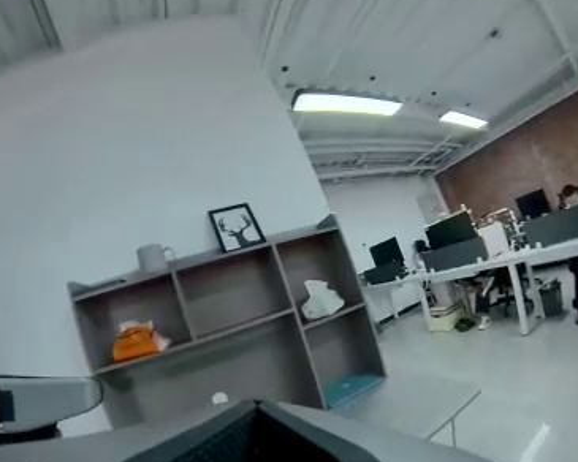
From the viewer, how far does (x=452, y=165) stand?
460.0cm

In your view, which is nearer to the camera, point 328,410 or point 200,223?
point 328,410

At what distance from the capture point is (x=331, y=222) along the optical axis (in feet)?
2.828

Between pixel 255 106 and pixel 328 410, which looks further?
pixel 255 106

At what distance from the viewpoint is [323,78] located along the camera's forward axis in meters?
2.250

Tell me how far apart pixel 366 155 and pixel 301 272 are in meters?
3.665

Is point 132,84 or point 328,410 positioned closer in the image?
point 328,410

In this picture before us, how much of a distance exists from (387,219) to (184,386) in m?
4.337

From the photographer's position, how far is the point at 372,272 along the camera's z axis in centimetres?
358.5

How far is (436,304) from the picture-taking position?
2.918 meters

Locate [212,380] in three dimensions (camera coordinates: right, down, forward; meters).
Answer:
(-0.242, 0.475, 0.642)

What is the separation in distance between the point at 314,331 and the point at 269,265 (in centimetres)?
30.0

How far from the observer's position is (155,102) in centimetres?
94.4

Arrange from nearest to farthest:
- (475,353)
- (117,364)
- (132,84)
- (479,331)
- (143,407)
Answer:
1. (117,364)
2. (143,407)
3. (132,84)
4. (475,353)
5. (479,331)

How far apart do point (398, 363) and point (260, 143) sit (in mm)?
2396

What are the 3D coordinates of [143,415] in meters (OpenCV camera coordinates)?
(-0.464, 0.569, 0.529)

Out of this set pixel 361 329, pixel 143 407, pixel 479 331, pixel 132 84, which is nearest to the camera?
pixel 143 407

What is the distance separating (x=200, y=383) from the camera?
24.67 inches

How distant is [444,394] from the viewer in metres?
0.490

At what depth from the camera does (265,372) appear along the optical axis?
703 mm

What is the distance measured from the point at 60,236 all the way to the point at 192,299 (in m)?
0.533

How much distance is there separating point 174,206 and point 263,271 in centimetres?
39.0

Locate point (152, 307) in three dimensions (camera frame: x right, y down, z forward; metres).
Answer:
(-0.432, 0.230, 0.656)
